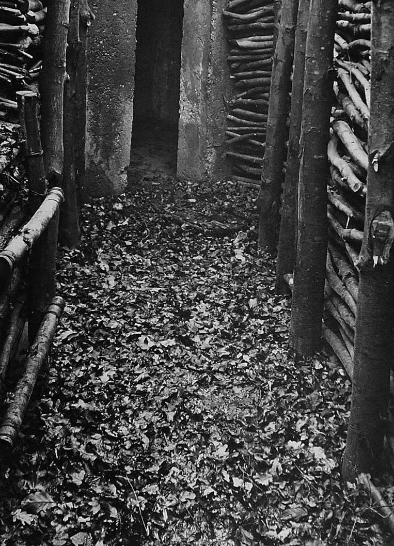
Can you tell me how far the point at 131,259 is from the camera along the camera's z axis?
677 centimetres

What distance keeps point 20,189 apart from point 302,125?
2.10m

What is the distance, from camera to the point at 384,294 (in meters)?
3.62

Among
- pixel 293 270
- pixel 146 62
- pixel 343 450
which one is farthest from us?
pixel 146 62

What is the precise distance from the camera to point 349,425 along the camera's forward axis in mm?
3945

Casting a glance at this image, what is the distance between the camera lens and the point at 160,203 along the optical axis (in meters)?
8.16

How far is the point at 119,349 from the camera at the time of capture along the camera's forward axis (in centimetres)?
512

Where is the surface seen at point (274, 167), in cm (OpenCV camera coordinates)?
(78, -106, 655)

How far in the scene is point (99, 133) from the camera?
8072mm

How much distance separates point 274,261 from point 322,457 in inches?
113

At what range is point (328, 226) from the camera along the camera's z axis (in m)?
5.14

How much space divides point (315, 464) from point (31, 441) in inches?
68.1

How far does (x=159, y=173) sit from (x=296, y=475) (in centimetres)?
589

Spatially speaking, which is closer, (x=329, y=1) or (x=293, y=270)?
(x=329, y=1)

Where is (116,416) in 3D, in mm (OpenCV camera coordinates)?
(-530, 947, 4411)

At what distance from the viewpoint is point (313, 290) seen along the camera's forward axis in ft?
16.3

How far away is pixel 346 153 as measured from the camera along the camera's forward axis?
474 centimetres

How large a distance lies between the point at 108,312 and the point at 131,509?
2.17 meters

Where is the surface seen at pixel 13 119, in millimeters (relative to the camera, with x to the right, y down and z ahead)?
(-1521, -1272, 5369)

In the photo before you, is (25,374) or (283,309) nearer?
(25,374)

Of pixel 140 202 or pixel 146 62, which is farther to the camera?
pixel 146 62

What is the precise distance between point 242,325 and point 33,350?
1.89m

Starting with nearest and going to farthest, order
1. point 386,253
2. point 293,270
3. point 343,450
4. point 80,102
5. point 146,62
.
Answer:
point 386,253 < point 343,450 < point 293,270 < point 80,102 < point 146,62
